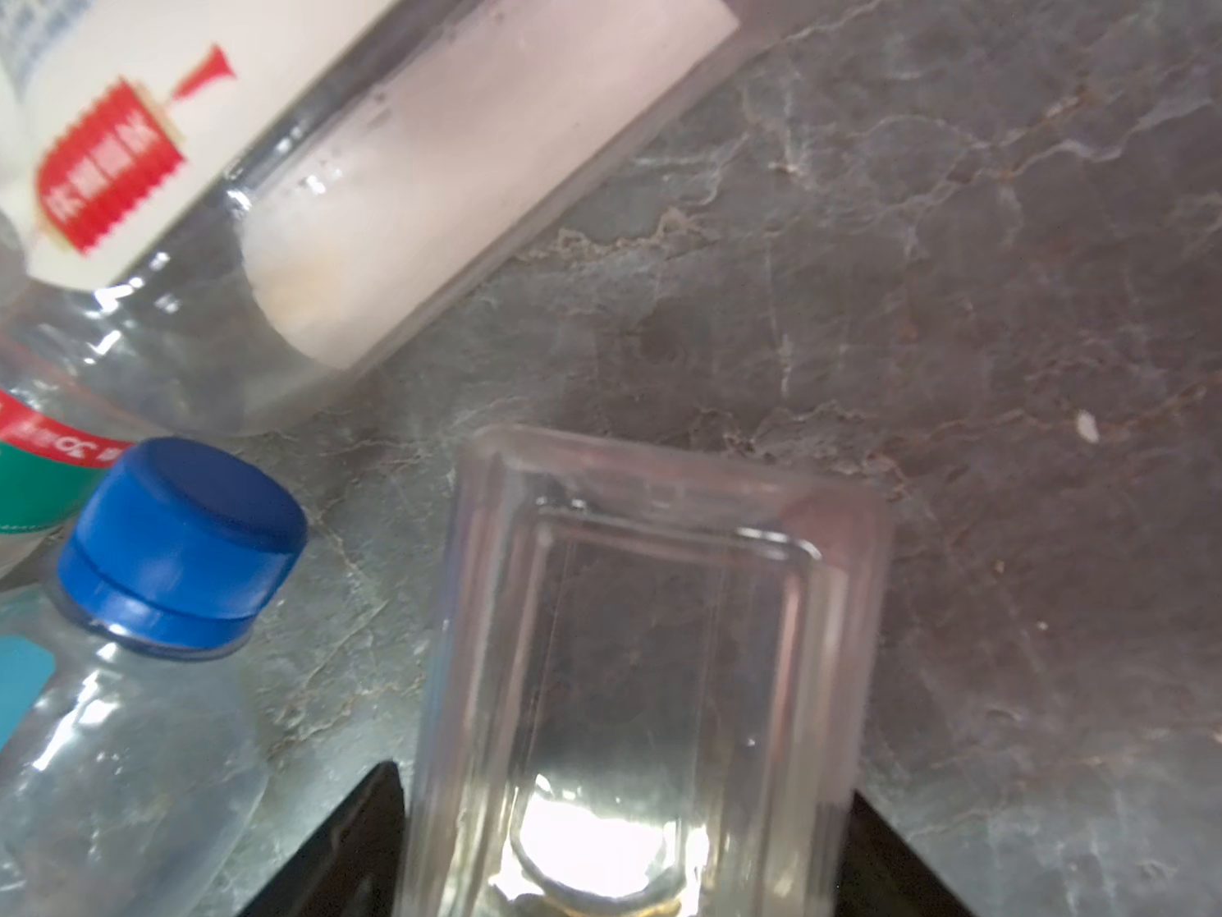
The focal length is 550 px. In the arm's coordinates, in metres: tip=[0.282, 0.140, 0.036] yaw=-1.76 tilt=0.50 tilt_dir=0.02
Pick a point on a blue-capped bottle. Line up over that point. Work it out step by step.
Blue-capped bottle: pixel (42, 764)
Spot straight below the gripper: (599, 738)
Gap right in the picture ≈ -0.077 m
Gap up in the picture ≈ 0.012 m, ignoring height (the point only appears below the landing spot because of the viewpoint)
Picture right, in the arm's axes = (cos(yaw), sin(yaw)) = (cos(-1.76), sin(-1.76)) = (-0.188, -0.982)
Picture up, in the arm's axes = (-sin(yaw), cos(yaw)) = (0.982, -0.188)
Move = gap right × picture right + gap up × picture up = -0.077 × (-0.188, -0.982) + 0.012 × (0.982, -0.188) = (0.026, 0.073) m
New position = tip + move = (0.282, 0.140) + (0.026, 0.073) = (0.308, 0.213) m
Distance to move = √(0.026² + 0.073²) = 0.077 m
Lined up to begin with (within 0.02 m)? 0.077 ≥ 0.02, so no
